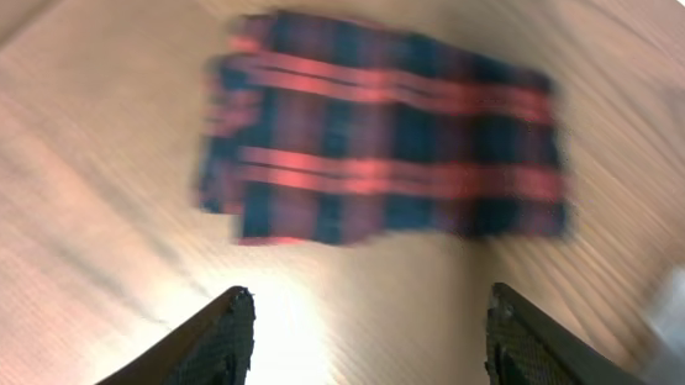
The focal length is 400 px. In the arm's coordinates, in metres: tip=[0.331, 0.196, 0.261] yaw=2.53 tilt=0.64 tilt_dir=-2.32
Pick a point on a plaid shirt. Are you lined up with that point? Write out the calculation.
Plaid shirt: at (383, 131)
Going straight down, the gripper lands at: (326, 254)
Gap right in the image: about 0.050 m
Gap up in the image: about 0.113 m
Image right, in the arm's axes = (cos(yaw), sin(yaw)) = (cos(2.53), sin(2.53)) = (-0.819, 0.574)
Image up, in the arm's axes = (-sin(yaw), cos(yaw)) = (-0.574, -0.819)
Move = gap right * image right + gap up * image up = 0.050 * (-0.819, 0.574) + 0.113 * (-0.574, -0.819) = (-0.106, -0.064) m
Target = tip + move = (0.331, 0.196) + (-0.106, -0.064) = (0.225, 0.132) m
Distance to move = sqrt((-0.106)^2 + (-0.064)^2) = 0.124 m
Lined up (within 0.02 m)? 0.124 >= 0.02, so no
